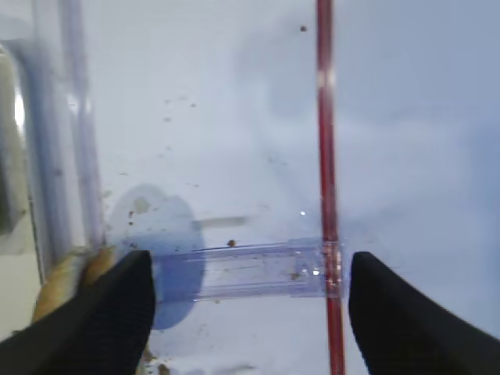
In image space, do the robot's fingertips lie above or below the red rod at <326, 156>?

below

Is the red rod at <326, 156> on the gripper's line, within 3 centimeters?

no

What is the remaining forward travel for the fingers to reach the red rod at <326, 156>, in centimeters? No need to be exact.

15

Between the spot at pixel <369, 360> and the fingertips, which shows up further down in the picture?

the spot at pixel <369, 360>

